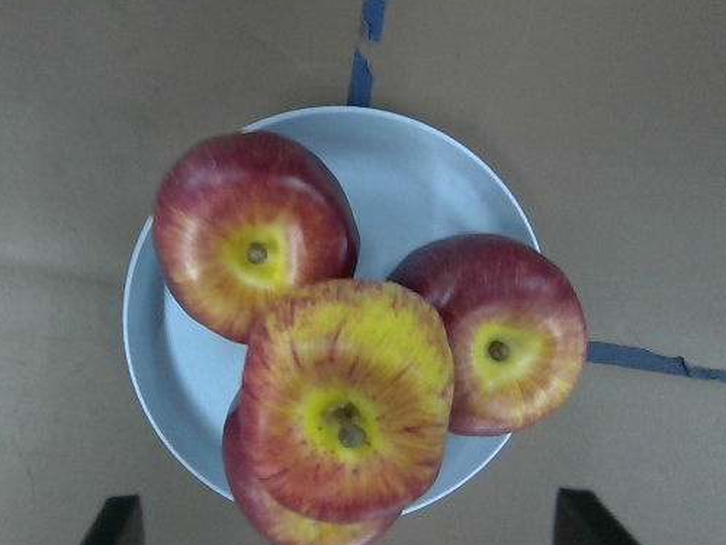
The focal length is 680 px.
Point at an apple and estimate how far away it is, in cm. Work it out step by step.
Pixel: (254, 223)
Edge pixels: (165, 277), (332, 174)
Apparent size = √((332 − 165)² + (277 − 174)²) = 196 px
Real size ≈ 6.8 cm
Depth = focal length × real size ÷ apparent size = 680 × 6.8 ÷ 196 = 23.6 cm
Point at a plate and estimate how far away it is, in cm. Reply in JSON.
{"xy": [415, 186], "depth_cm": 29.1}
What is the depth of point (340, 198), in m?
0.236
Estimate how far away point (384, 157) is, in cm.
28.4
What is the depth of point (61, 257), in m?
0.298
